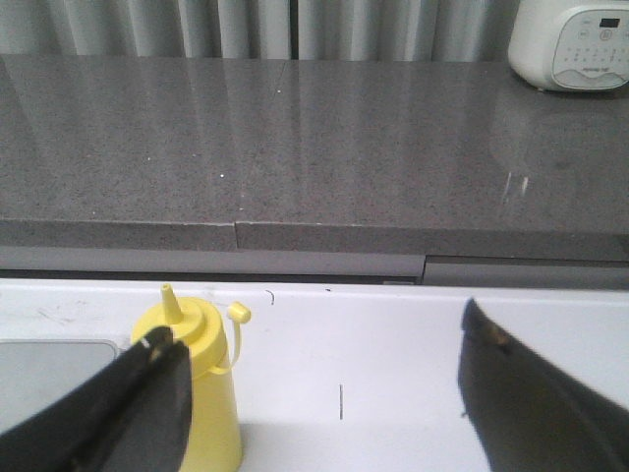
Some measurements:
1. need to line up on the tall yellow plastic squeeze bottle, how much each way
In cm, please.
left 7.7 centimetres, down 21.4 centimetres
